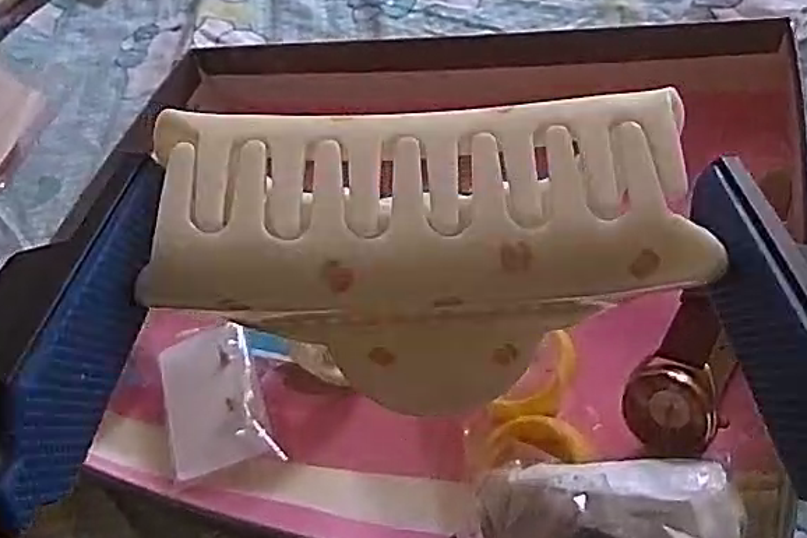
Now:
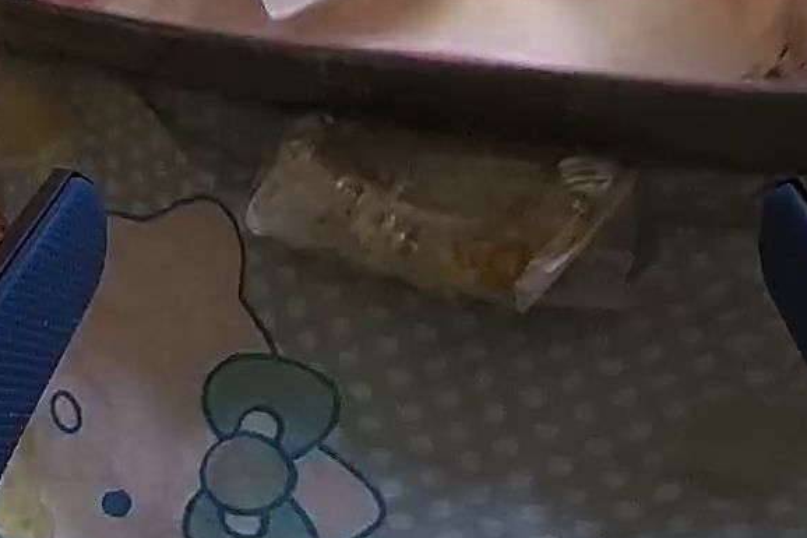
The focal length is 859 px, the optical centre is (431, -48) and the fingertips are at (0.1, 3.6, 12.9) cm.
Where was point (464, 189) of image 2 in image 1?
out of view
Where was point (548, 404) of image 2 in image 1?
out of view
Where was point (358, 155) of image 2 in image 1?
out of view
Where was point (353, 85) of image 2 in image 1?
[227, 525]
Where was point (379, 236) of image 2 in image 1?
out of view
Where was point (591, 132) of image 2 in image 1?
out of view
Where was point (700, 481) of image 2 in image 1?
out of view
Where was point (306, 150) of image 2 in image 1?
out of view
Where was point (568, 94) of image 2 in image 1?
out of view
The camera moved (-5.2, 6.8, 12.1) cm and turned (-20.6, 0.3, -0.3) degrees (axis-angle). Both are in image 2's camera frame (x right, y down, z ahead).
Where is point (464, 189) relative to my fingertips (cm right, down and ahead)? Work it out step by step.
In image 1: out of view, so can't triangulate
Depth by eye ~ 13.7 cm
Right of the camera = (x - centre x) * depth / focal length = (464 - 431) * 13.7 / 859 = 0.5 cm
Down from the camera = (y - centre y) * depth / focal length = (189 - (-48)) * 13.7 / 859 = 3.8 cm
From the fingertips = (right, down, depth) - fingertips = (0.5, 3.8, 13.7) - (0.1, 3.6, 12.9) = (0.4, 0.2, 0.8) cm
Between the fingers? maybe
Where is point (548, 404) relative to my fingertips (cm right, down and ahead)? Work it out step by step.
In image 1: out of view, so can't triangulate
Depth by eye ~ 12.6 cm
Right of the camera ~ 1.9 cm
Down from the camera ~ 7.4 cm
From the fingertips = (right, down, depth) - fingertips = (1.9, 7.4, 12.6) - (0.1, 3.6, 12.9) = (1.8, 3.8, -0.3) cm
Between the fingers? no
